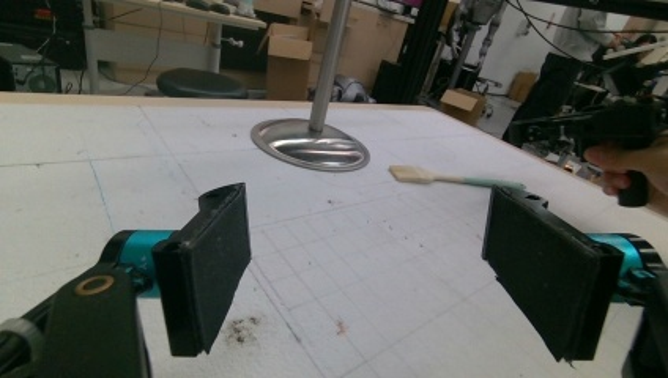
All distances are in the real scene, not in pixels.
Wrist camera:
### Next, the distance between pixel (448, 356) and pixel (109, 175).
Estimated: 280 mm.

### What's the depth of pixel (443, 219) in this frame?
It's 340 mm away.

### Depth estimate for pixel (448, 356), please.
It's about 198 mm away.

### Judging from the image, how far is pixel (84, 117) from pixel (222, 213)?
Somewhere around 361 mm.

